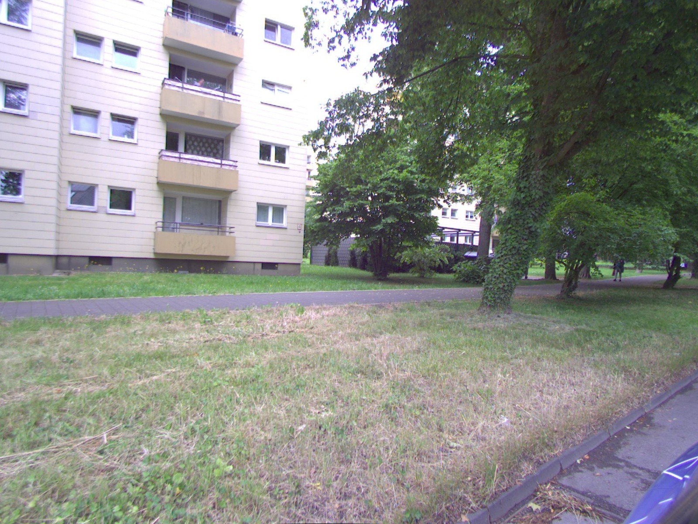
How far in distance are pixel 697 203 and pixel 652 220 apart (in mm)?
3733

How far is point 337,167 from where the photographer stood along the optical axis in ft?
33.7

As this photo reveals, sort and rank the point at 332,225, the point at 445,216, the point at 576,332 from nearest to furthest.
the point at 576,332 < the point at 332,225 < the point at 445,216

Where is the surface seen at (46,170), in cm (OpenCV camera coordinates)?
(-975, -285, 1352)

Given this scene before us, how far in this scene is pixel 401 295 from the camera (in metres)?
12.1

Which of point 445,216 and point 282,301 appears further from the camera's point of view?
point 445,216

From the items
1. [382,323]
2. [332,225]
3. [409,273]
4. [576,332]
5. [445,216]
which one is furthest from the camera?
[445,216]

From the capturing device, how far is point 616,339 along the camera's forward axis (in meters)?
6.96

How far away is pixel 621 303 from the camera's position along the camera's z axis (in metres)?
13.1

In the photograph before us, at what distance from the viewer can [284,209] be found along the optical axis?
19620mm

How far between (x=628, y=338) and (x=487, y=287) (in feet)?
8.26

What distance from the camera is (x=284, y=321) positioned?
7317 mm

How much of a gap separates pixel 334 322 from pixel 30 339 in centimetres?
419

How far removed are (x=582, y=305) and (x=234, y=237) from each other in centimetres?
1250

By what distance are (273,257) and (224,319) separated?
1213cm

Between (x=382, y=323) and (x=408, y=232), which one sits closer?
(x=382, y=323)

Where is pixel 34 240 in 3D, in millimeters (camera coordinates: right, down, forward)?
(-10079, -652, 13414)

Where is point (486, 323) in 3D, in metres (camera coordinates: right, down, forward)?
(2.40, 1.05, 7.74)

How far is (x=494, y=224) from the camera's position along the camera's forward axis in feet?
28.4

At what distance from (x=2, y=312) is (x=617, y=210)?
13219mm

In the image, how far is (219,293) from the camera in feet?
35.6

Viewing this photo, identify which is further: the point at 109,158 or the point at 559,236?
the point at 109,158

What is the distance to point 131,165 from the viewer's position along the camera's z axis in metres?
16.1
